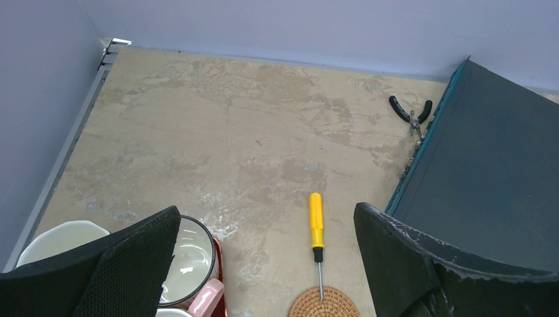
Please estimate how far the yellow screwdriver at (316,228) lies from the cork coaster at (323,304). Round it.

10 cm

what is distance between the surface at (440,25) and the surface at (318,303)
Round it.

52 cm

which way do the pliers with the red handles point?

The handles are black, not red; the jaws point toward the camera.

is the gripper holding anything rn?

No, the jaws are open with nothing gripped between them.

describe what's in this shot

Two dark gripper fingers over a tan surface with a screwdriver on a round woven coaster, small pliers, a dark panel or box on the right, and some white dish-like items at lower left.

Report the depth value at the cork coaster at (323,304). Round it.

36 cm

